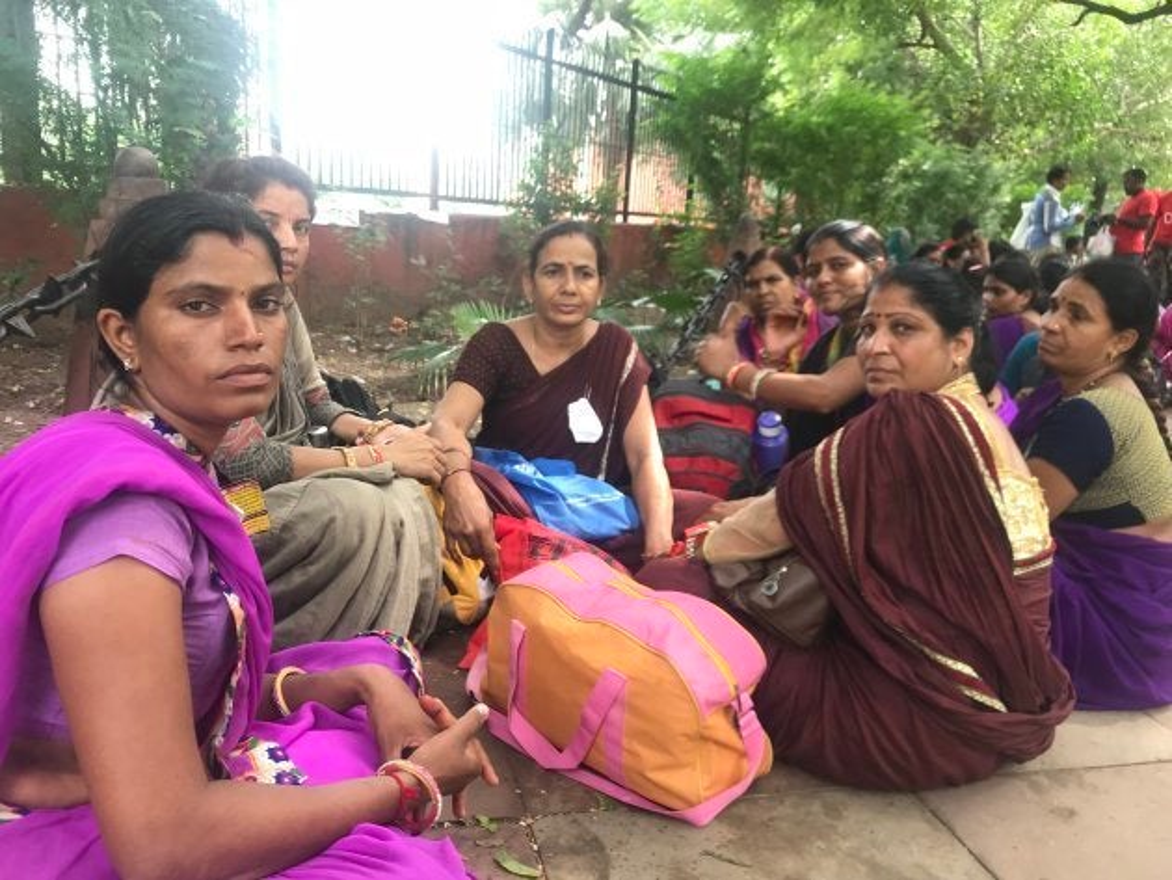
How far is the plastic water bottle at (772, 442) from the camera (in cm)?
377.7
